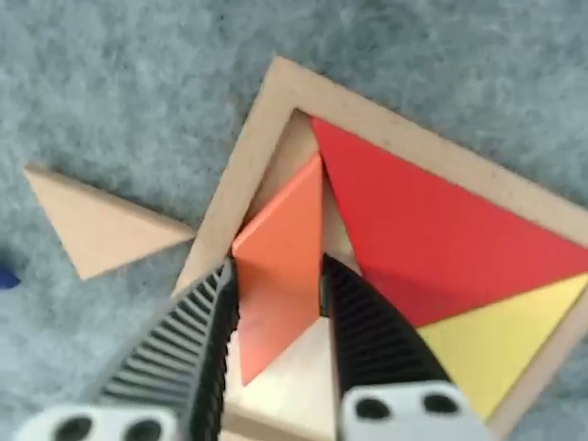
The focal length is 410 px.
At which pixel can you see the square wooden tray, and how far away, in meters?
(246, 169), 0.117 meters

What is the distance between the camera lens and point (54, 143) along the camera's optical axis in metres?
0.118

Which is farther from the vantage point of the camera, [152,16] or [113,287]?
[113,287]

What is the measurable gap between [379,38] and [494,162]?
50 mm

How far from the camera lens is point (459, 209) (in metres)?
0.123

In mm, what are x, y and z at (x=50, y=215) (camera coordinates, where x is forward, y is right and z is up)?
(116, -68, 2)

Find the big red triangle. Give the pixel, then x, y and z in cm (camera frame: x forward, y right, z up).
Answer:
(432, 231), at (12.5, 4.2, -0.3)

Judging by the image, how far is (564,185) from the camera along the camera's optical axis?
5.07 inches

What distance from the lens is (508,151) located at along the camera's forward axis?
12.5cm

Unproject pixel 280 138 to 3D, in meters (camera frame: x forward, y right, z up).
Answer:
(0.119, -0.003, 0.024)

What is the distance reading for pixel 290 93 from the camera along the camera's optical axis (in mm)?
111

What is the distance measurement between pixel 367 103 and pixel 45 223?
101 millimetres

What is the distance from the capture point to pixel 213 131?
0.119 metres

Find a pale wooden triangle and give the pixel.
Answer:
(93,225)

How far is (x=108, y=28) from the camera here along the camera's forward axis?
0.110m

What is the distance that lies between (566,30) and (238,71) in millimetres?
92

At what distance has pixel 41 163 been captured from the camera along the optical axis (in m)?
0.120

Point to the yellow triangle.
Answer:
(487, 341)

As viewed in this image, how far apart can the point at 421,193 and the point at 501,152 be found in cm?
2.8
